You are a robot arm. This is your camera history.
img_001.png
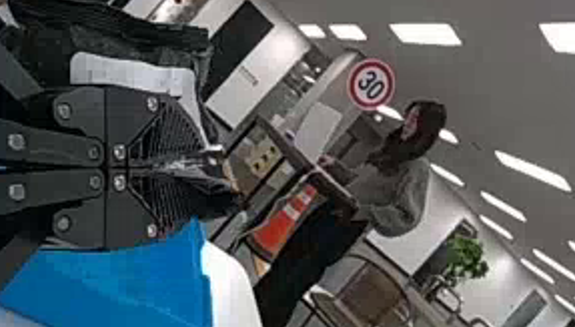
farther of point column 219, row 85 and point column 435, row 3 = point column 219, row 85
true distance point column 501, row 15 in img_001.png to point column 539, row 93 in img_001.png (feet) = 2.7
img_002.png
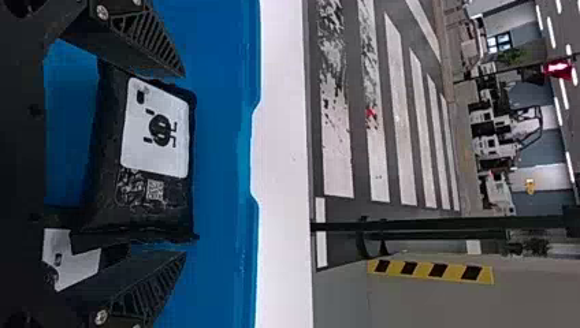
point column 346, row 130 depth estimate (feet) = 7.3
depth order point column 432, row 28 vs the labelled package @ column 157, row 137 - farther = point column 432, row 28
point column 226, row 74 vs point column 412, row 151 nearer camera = point column 226, row 74
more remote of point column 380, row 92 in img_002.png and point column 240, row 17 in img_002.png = point column 380, row 92 in img_002.png
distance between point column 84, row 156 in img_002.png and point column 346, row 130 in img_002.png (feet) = 6.9
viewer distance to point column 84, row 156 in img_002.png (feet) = 0.7
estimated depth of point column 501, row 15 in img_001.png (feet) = 9.8
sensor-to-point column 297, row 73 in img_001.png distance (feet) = 21.9
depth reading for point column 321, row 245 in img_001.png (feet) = 6.5
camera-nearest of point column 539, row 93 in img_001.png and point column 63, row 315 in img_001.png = point column 63, row 315 in img_001.png
